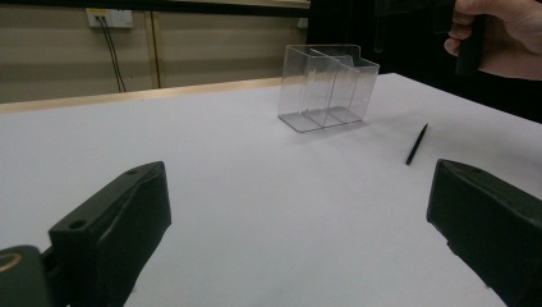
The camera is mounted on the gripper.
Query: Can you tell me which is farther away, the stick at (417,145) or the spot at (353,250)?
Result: It's the stick at (417,145).
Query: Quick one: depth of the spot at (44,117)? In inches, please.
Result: 13.1 inches from the camera.
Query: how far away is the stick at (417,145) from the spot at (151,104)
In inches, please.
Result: They're about 14.7 inches apart.
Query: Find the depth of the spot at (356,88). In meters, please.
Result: That's 0.380 meters.
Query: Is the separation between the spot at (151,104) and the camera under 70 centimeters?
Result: yes
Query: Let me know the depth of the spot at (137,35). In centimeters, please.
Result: The depth is 127.6 centimeters.
